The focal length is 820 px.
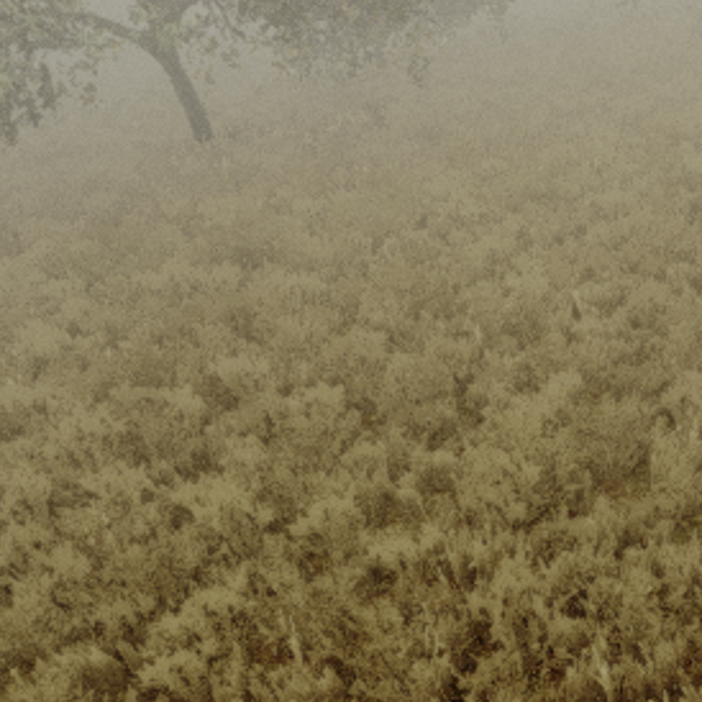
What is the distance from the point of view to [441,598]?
13.8 ft

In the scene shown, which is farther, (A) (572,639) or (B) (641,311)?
(B) (641,311)

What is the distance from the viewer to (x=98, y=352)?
970 centimetres

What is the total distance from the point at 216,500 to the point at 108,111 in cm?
2399

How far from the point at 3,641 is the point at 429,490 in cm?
292

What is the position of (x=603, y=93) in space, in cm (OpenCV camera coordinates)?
(483, -475, 1559)

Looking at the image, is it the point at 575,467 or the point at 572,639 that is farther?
the point at 575,467

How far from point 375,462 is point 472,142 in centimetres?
881

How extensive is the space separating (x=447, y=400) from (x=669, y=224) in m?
3.53

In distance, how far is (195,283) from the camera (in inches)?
428

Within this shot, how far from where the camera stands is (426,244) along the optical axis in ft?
31.2

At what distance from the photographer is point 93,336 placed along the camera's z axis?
9.85 metres

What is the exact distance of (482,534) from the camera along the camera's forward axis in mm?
4927

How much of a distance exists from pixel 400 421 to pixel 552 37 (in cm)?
2252

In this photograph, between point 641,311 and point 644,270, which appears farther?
point 644,270

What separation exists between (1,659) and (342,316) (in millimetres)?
5383

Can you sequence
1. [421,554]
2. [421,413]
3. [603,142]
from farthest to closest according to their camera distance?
[603,142] → [421,413] → [421,554]

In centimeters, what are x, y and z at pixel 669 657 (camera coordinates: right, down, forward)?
(157, 150, 366)

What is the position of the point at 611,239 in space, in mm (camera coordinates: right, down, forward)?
(3077, -1279, 9461)

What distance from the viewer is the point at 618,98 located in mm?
15259

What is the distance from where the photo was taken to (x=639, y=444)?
5961mm

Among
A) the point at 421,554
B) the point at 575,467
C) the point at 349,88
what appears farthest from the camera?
the point at 349,88
